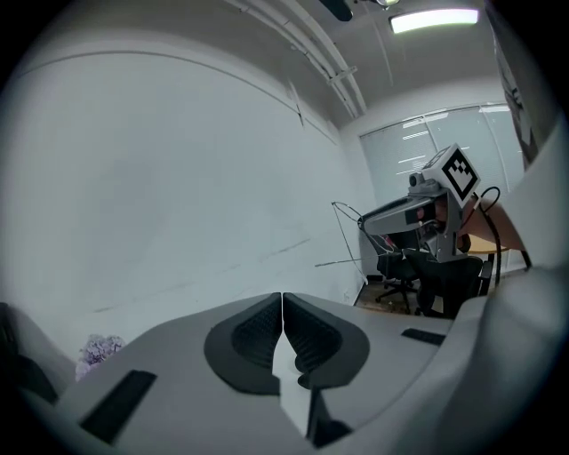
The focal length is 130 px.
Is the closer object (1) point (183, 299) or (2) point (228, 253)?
(1) point (183, 299)

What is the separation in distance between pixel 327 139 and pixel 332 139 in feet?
0.59

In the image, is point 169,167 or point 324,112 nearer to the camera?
point 169,167

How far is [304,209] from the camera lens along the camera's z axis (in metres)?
0.80

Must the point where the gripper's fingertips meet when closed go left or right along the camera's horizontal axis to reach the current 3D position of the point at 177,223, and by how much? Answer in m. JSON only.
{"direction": "left", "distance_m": 0.318}

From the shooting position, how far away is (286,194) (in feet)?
2.28

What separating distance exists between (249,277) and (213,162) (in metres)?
0.46

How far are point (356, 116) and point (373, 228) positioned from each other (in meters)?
2.41

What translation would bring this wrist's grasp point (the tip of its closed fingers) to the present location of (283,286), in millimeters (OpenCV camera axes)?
(-9, 230, 496)

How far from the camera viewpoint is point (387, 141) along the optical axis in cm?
138.4

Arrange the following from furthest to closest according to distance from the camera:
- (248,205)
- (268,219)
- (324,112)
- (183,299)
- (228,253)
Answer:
(324,112), (268,219), (248,205), (228,253), (183,299)

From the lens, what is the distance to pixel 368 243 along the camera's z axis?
5.294 feet

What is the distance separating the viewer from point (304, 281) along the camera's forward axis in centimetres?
72.0

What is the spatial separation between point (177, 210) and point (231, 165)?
26.9 centimetres

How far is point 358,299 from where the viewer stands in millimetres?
1375

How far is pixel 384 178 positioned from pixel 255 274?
1.98 meters

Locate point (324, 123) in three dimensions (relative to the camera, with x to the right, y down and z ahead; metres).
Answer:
(0.495, -1.264, 1.361)

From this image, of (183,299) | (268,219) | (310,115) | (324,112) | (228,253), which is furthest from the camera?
(324,112)

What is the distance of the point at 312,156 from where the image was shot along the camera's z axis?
0.96m

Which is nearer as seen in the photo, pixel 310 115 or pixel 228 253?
pixel 228 253

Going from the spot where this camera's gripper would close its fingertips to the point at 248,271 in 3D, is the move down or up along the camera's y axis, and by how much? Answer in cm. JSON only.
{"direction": "down", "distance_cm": 11.7}

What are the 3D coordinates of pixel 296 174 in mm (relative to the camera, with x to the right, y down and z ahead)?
(79, -321, 780)

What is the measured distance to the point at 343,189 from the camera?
1363mm

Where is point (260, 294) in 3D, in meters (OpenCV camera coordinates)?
(-0.096, 0.278, 0.512)

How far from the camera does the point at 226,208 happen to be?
458 millimetres

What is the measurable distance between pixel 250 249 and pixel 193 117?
566 mm

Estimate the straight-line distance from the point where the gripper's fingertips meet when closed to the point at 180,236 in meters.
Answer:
0.38
